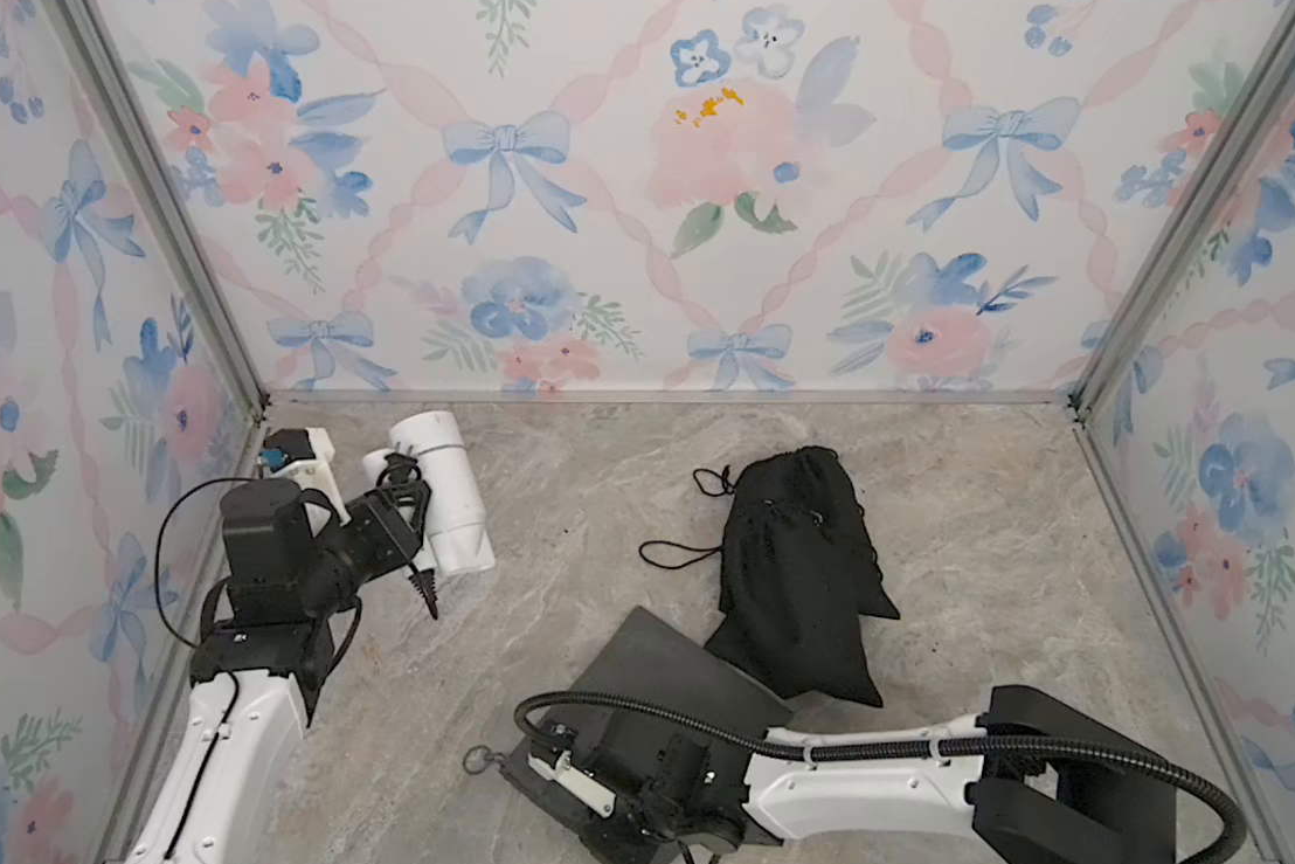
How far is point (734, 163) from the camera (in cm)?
99.8
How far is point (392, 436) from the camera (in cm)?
85.9
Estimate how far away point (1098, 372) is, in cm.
120.7
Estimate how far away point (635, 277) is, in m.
1.11
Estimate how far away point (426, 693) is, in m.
0.95
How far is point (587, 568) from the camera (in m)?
1.05
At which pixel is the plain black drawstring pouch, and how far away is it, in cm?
(824, 491), 102.6 cm
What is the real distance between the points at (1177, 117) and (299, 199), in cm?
98.7
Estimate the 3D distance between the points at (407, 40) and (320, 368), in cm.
49.2
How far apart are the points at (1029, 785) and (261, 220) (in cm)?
98.5
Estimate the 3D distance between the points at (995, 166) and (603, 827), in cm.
83.4
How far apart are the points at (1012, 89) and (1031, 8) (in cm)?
8.0
